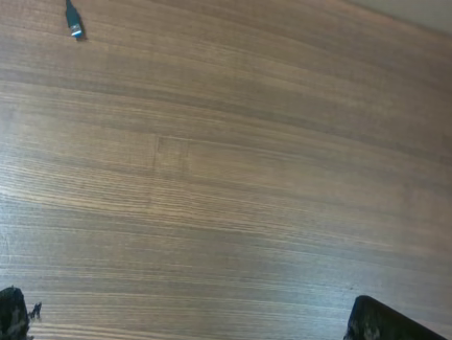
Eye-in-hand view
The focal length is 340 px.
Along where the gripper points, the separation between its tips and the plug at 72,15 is 38.4 cm.
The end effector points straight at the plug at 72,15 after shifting 14.5 cm to the left and 8.2 cm up.
